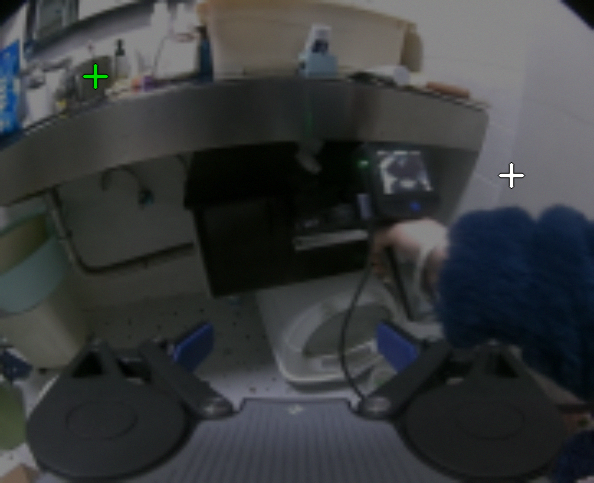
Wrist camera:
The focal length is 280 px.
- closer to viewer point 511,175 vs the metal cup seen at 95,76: point 511,175
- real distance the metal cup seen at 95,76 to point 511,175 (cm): 92.6
